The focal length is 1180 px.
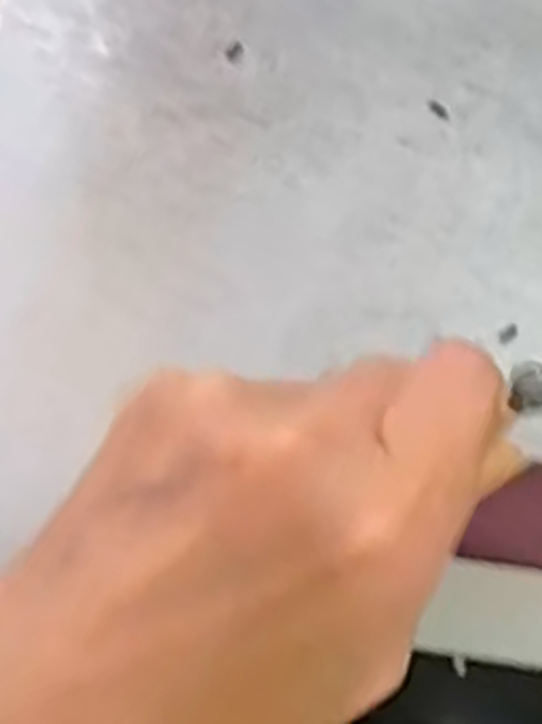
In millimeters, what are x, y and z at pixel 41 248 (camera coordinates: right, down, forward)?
(-61, -30, 315)

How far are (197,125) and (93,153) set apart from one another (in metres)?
0.030

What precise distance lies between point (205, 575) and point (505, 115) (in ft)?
0.586

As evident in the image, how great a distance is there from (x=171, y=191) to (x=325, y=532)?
0.146 metres

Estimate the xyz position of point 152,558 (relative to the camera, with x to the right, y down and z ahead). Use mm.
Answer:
(-21, 35, 213)

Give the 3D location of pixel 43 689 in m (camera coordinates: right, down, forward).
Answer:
(-0.041, 0.059, 0.213)

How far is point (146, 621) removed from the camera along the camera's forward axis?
0.693 ft

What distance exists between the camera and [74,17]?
1.089ft

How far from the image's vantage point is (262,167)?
32.6 centimetres

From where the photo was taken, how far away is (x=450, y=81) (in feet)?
1.090

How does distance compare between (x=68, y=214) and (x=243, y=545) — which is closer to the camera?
(x=243, y=545)

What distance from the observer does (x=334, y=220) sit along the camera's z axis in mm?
322

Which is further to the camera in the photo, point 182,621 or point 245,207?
point 245,207

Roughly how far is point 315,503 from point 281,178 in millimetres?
142

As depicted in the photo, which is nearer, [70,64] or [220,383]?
[220,383]

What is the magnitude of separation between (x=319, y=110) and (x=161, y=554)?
0.161 metres

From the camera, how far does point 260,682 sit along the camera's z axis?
0.209 metres

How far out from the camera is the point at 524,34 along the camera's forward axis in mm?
336

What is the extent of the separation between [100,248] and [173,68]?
0.186 feet

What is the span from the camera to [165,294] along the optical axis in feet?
1.038

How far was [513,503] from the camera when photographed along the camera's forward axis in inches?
11.30
